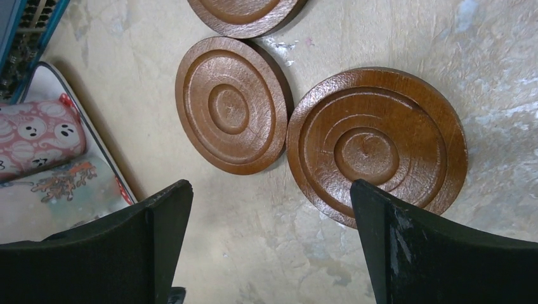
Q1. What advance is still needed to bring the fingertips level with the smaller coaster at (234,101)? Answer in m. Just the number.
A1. 0.086

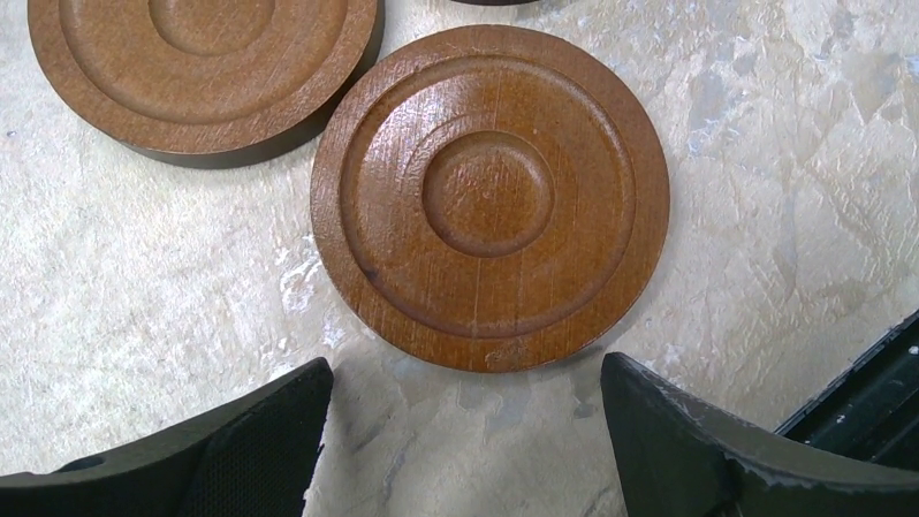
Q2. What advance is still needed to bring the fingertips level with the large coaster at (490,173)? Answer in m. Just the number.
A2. 0.050

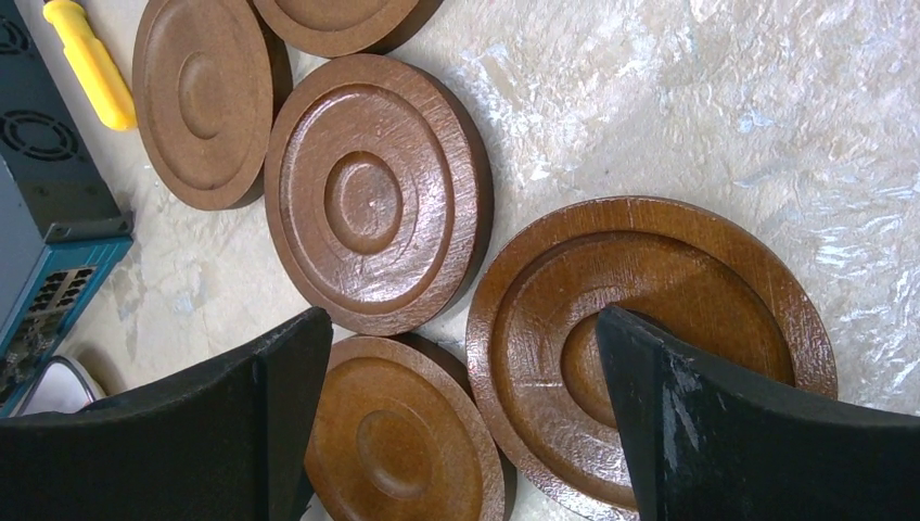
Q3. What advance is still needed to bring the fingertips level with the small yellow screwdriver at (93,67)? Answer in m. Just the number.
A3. 0.165

